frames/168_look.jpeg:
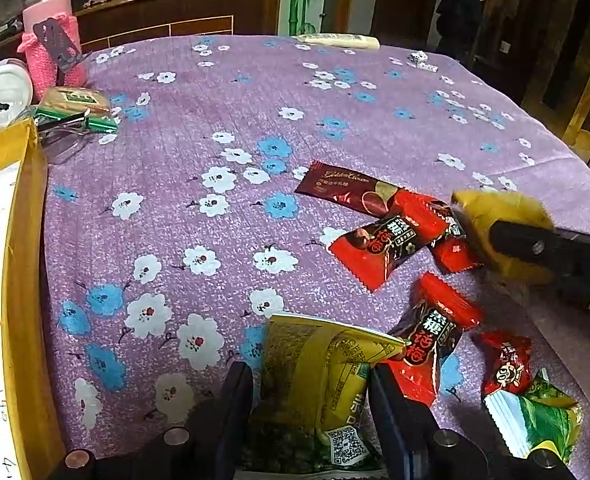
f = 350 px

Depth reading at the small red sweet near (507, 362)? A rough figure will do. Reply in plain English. The small red sweet near (507, 362) appears at a camera distance of 13 cm.
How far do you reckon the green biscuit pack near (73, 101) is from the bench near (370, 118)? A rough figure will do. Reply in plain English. The distance separating the green biscuit pack near (73, 101) and the bench near (370, 118) is roughly 29 cm.
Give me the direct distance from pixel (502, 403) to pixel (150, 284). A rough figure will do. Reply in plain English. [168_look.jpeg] Pixel (150, 284) lies at a distance from pixel (502, 403) of about 17 cm.
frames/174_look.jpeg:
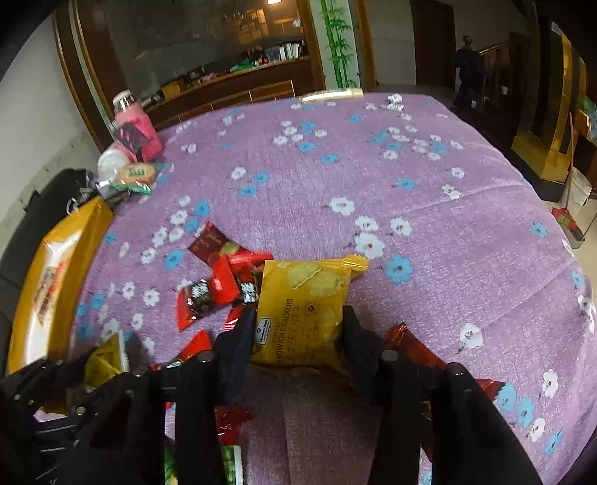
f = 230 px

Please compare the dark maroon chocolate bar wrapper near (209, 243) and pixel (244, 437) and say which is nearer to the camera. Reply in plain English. Of the dark maroon chocolate bar wrapper near (209, 243) and pixel (244, 437), the shallower in depth is pixel (244, 437).
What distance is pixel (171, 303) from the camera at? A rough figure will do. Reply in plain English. The camera is separated from pixel (171, 303) by 17 cm.
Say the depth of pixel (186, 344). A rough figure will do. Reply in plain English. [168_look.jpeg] The depth at pixel (186, 344) is 14 cm.
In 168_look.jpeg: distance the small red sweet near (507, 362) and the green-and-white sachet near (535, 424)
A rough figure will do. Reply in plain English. The small red sweet near (507, 362) and the green-and-white sachet near (535, 424) are 4 cm apart.
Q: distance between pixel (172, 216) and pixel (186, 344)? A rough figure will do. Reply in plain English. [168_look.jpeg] A straight line from pixel (172, 216) to pixel (186, 344) would be 9 cm long.
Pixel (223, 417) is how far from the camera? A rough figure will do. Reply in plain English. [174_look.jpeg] Pixel (223, 417) appears at a camera distance of 10 cm.
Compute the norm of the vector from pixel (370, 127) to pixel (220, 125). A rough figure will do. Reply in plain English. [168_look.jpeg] From pixel (370, 127) to pixel (220, 125) it is 13 cm.
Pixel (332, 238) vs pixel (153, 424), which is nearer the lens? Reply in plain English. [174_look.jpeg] In the depth comparison of pixel (332, 238) and pixel (153, 424), the closer one is pixel (153, 424).
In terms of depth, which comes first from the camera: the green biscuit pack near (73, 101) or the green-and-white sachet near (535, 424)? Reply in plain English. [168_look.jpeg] Comparing the green biscuit pack near (73, 101) with the green-and-white sachet near (535, 424), the nearer to the camera is the green-and-white sachet.
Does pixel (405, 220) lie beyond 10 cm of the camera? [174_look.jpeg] yes
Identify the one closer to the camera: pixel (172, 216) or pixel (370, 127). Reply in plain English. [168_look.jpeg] In the depth comparison of pixel (172, 216) and pixel (370, 127), the closer one is pixel (172, 216).
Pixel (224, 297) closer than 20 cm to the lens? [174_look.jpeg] yes
